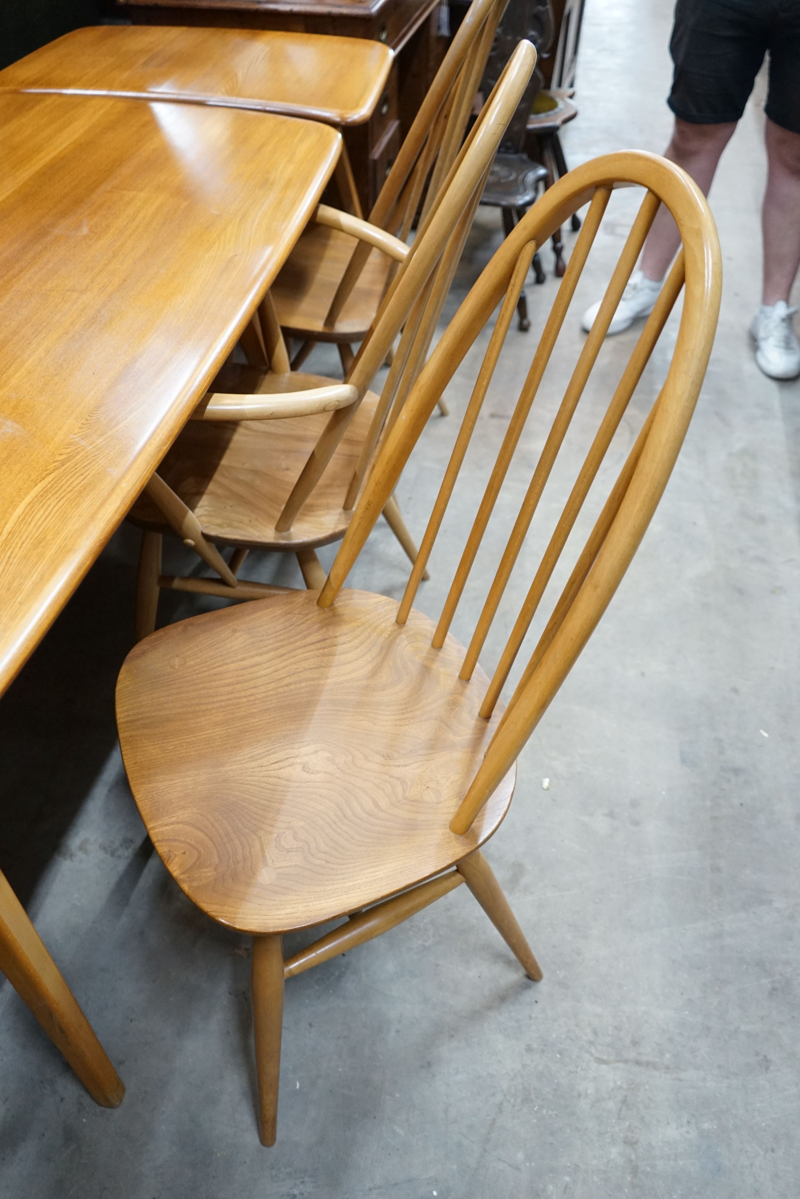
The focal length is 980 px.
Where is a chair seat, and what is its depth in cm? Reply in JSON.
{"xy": [303, 757], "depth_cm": 103.7}
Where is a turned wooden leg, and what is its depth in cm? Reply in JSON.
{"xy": [268, 1028], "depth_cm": 108.0}
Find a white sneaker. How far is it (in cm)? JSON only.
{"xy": [627, 305], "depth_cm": 237.3}
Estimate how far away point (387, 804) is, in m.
1.002
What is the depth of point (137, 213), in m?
1.238
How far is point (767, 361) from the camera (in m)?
2.273
